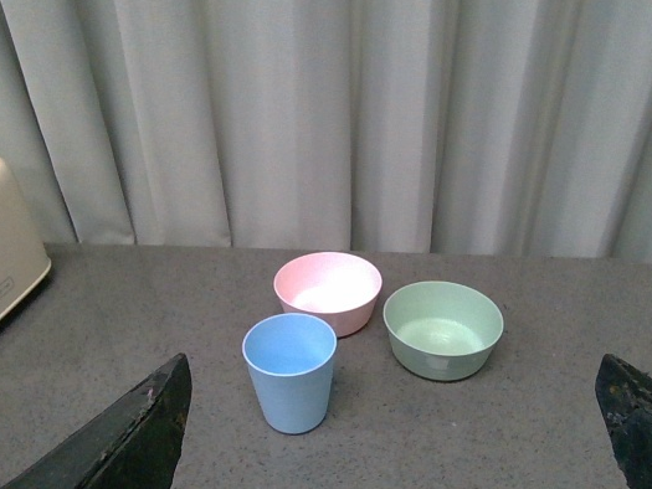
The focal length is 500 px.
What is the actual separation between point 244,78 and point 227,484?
1.466 ft

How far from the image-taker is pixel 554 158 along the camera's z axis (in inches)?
26.14

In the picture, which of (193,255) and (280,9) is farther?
(193,255)

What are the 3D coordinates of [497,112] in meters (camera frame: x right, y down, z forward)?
(0.214, -0.165, 0.612)

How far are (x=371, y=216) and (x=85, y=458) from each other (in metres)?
0.647

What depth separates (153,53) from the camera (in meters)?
0.567

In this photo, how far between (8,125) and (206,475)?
51.5cm

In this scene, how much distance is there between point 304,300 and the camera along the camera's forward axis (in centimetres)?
58.9

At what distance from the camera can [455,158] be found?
0.663m

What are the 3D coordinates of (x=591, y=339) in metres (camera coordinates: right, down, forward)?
(0.289, 0.103, 0.523)

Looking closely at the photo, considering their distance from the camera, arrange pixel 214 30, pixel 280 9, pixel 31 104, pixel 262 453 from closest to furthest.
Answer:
pixel 262 453 < pixel 280 9 < pixel 214 30 < pixel 31 104

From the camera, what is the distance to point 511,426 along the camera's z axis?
0.425 metres

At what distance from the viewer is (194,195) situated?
2.215 feet

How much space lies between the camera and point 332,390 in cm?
46.9

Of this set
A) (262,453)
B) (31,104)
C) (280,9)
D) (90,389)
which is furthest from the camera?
(31,104)

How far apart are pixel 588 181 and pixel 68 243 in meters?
0.736

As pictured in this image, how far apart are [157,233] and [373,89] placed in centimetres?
36.9

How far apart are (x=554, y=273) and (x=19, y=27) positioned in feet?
2.312

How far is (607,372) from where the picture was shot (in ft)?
0.310

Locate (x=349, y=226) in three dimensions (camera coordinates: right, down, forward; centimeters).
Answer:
(3.4, -2.5, 70.7)

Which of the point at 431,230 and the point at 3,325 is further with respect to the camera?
the point at 431,230

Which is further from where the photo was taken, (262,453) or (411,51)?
(411,51)

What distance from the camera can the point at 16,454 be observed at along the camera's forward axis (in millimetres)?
418
